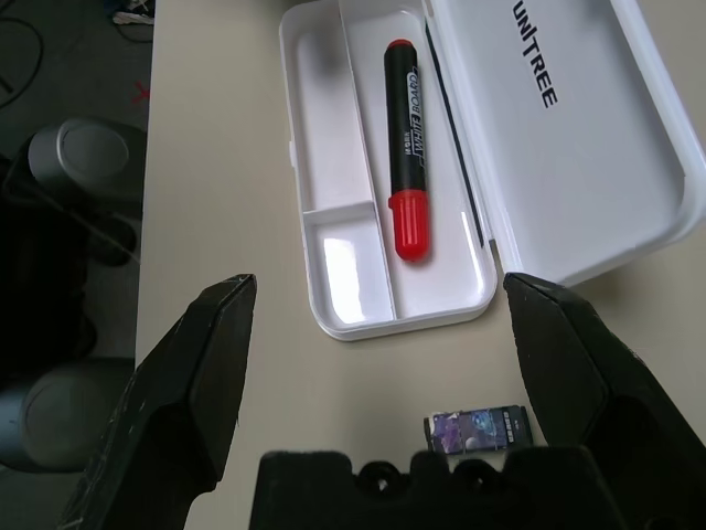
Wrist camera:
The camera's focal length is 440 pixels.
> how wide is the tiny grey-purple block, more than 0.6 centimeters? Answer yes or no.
Yes.
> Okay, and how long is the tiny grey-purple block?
Roughly 4.1 centimeters.
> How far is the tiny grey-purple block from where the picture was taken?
Roughly 17.7 centimeters.
